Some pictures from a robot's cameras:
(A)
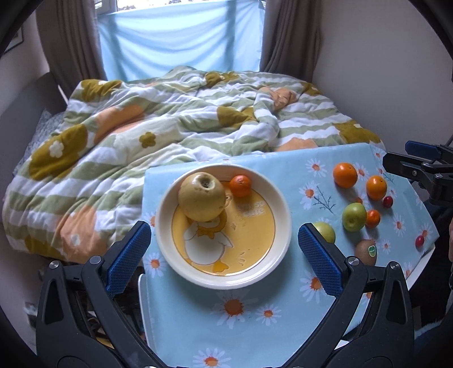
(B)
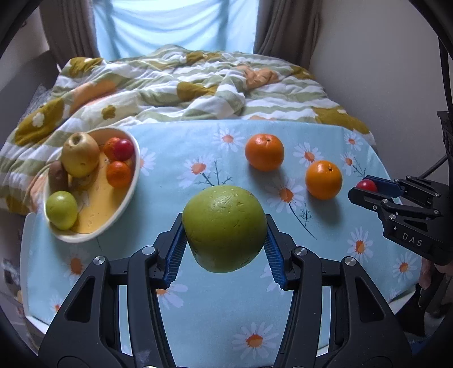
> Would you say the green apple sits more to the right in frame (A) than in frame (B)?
yes
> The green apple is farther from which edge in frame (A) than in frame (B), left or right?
left
